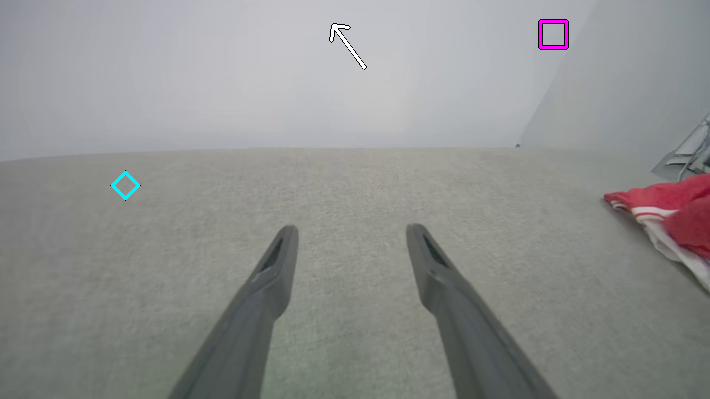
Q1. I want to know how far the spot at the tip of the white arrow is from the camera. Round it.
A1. Approximately 16 in

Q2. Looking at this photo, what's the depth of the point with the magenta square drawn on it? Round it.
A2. Approximately 21 in

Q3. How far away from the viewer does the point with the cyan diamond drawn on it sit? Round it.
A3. Approximately 9 in

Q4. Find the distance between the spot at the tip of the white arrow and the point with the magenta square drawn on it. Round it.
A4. Approximately 19 in

